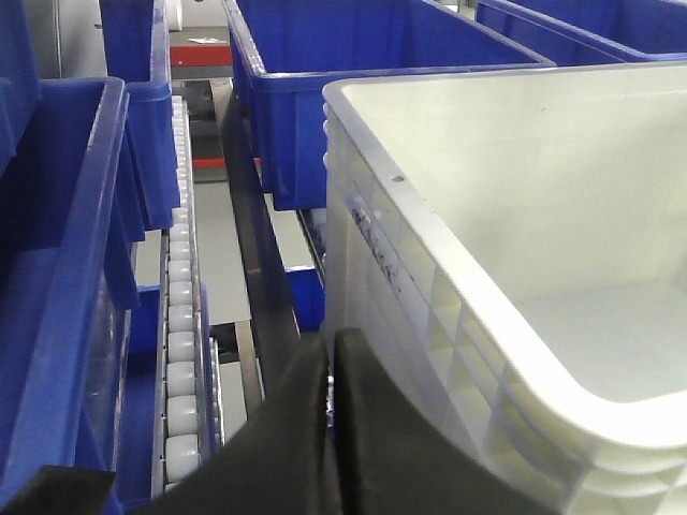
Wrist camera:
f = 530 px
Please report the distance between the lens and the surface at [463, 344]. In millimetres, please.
Along the camera's viewing axis, the surface at [463, 344] is 193 millimetres out.
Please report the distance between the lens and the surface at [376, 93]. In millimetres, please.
Along the camera's viewing axis, the surface at [376, 93] is 367 millimetres out.
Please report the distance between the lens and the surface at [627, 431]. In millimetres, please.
Along the camera's viewing axis, the surface at [627, 431] is 138 millimetres out.
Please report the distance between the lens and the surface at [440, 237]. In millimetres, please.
Along the camera's viewing axis, the surface at [440, 237] is 211 millimetres out.
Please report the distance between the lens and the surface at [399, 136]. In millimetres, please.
Along the camera's viewing axis, the surface at [399, 136] is 388 millimetres out.
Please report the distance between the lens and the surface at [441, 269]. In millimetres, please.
Along the camera's viewing axis, the surface at [441, 269] is 197 millimetres out.
